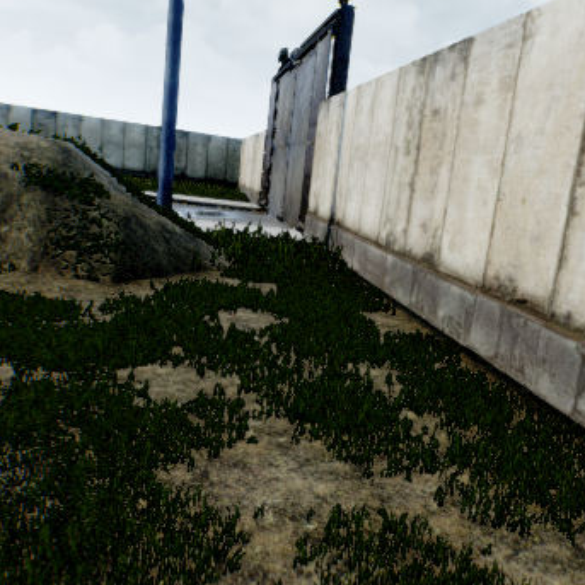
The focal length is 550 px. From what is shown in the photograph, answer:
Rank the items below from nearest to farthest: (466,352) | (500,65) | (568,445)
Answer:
1. (568,445)
2. (500,65)
3. (466,352)

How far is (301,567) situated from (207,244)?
801 cm

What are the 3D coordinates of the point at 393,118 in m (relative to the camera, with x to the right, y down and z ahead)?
(1.72, -2.94, 8.99)

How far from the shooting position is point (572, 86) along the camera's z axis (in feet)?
14.8

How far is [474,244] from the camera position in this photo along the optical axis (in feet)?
19.9

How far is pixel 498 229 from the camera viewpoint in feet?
18.3

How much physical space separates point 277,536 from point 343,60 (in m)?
13.7

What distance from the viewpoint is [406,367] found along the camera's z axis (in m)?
5.47

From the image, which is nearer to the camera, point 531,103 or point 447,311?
point 531,103

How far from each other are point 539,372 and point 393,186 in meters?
4.83

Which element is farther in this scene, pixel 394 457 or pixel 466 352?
pixel 466 352

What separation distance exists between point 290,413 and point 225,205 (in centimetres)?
2073

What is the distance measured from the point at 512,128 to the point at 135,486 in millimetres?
4763

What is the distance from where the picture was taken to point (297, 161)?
18100 mm

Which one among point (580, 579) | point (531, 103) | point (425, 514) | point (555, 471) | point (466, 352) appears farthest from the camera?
point (466, 352)

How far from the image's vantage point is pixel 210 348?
558 cm

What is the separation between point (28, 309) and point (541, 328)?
527cm

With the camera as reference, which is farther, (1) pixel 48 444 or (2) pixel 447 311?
(2) pixel 447 311

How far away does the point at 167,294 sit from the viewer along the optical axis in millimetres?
7509

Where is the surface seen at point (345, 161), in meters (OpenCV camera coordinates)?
(1.19, -2.85, 11.75)

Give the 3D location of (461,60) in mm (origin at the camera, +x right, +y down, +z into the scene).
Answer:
(2159, -2962, 6660)

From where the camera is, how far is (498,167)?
18.5 ft

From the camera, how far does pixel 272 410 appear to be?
4.28 m
